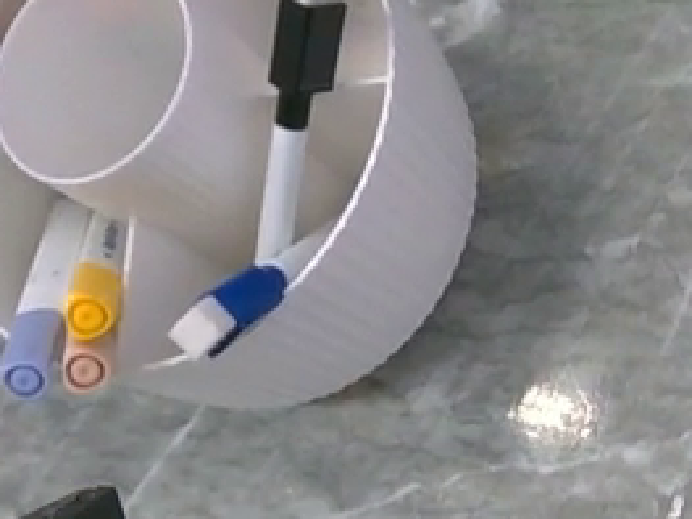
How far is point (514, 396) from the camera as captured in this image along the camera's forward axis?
326 millimetres

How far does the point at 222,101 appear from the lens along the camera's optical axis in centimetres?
27.2

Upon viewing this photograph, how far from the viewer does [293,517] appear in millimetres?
347

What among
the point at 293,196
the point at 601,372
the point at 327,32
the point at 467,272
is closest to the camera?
the point at 327,32

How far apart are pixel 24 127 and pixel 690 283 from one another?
19.5cm

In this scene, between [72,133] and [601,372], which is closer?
[72,133]

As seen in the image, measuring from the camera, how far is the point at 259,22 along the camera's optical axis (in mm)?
339

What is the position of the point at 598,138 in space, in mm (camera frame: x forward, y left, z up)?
(339, -83, 39)

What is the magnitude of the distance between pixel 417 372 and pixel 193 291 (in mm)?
85

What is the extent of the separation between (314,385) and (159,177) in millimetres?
80

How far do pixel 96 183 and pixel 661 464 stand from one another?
17.8 centimetres

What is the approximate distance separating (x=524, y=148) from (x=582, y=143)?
20 millimetres

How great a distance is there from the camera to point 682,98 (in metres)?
0.330

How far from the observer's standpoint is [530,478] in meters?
0.316

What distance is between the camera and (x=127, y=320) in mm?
273

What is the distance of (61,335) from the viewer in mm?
275

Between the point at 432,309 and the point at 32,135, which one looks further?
the point at 432,309

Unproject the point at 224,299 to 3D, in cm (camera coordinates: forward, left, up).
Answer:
(23.9, 2.7, -0.9)

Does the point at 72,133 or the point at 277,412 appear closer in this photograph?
the point at 72,133

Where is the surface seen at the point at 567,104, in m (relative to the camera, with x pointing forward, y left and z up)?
(0.348, -0.074, 0.051)

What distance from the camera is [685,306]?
311 mm

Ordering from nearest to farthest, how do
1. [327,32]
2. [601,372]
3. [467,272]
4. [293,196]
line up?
[327,32] < [293,196] < [601,372] < [467,272]

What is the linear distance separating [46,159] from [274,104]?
6.1 centimetres
